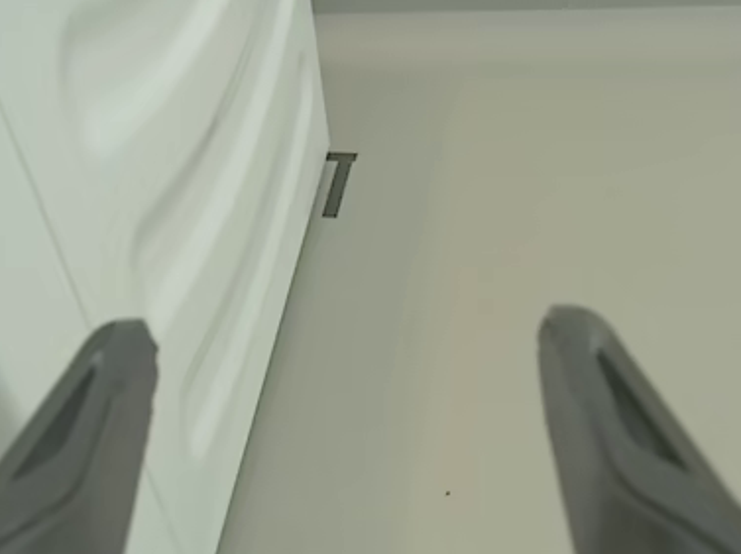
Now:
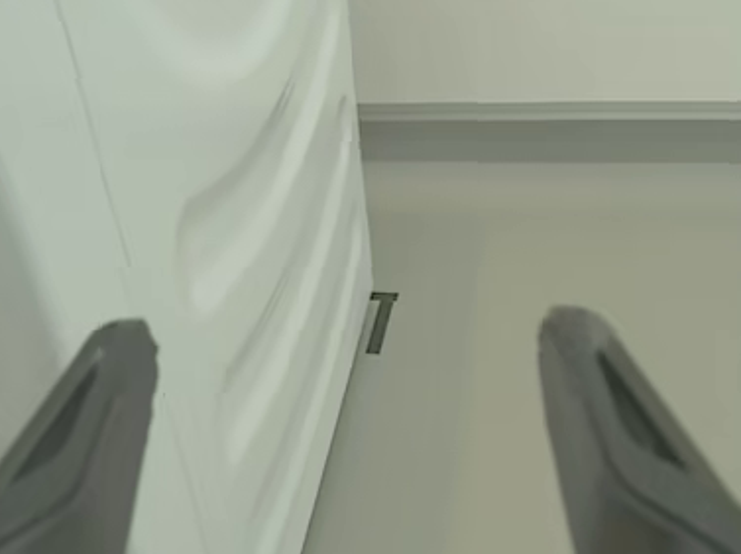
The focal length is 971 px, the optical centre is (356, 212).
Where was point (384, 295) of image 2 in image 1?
[341, 156]
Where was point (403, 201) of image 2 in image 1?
[360, 56]
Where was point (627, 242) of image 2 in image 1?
[604, 92]
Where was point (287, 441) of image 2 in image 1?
[228, 307]
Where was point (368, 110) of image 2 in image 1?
out of view
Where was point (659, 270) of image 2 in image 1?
[637, 120]
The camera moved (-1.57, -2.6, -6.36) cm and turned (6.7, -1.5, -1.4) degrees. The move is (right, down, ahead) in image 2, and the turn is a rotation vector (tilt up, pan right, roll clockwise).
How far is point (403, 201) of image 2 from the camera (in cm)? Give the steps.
Same point in image 1: (360, 56)
Lens distortion: small
Without the rotation = (360, 56) rotated by (-6.7, 1.5, 1.4) degrees = (388, 171)
Disparity in y = 171 - 201 = -30 px
Pixels from centre = 171 - 212 = -41 px
Depth = (focal length · move down - pixels from centre · move ahead) / disparity = (971 · (-2.6) - (-41) · (-6.36)) / (-30) = (-2524.6 - 260.76) / (-30) = -2785.36 / (-30) = 92.8 cm
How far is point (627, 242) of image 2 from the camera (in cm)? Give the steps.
Same point in image 1: (604, 92)
Lens distortion: small
Without the rotation = (604, 92) rotated by (-6.7, 1.5, 1.4) degrees = (631, 212)
Disparity in y = 212 - 242 = -30 px
Pixels from centre = 212 - 212 = 0 px
Depth = (focal length · move down - pixels from centre · move ahead) / disparity = (971 · (-2.6) - 0 · (-6.36)) / (-30) = (-2524.6 - 0) / (-30) = -2524.6 / (-30) = 84.2 cm
